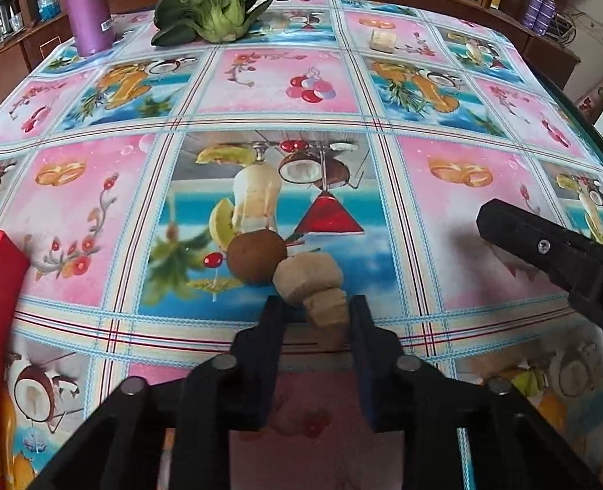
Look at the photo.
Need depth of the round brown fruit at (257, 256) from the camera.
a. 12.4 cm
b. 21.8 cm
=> a
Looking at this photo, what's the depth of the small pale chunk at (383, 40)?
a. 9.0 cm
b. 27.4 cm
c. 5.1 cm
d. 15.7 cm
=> b
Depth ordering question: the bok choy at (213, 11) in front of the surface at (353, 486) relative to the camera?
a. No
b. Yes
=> a
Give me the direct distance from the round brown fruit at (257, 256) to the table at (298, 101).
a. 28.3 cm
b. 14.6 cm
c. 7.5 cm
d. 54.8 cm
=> b
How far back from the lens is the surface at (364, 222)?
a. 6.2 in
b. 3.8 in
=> a
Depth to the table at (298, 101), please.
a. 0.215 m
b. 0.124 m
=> a
